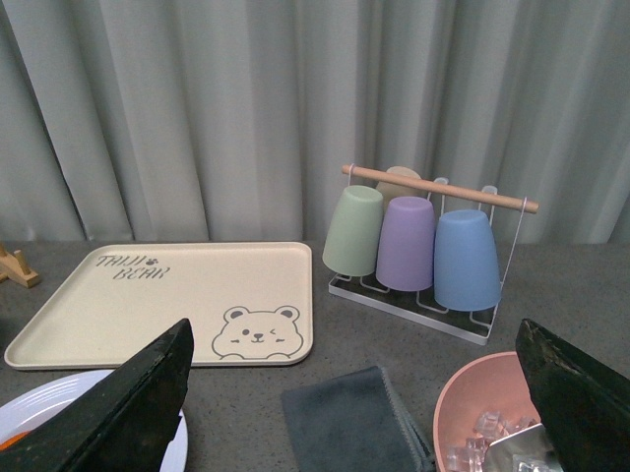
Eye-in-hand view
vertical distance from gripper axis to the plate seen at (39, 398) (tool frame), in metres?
Down by 0.274 metres

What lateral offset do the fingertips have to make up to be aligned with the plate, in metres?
Left by 0.294 metres

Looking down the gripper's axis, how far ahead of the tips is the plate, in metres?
0.189 metres

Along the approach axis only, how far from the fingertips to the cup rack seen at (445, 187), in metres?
0.391 metres

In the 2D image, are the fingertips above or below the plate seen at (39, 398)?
Above

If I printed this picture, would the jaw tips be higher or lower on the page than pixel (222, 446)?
Higher

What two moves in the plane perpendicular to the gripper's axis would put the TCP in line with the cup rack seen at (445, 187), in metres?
Right by 0.156 metres, then down by 0.122 metres

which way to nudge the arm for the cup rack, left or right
Right

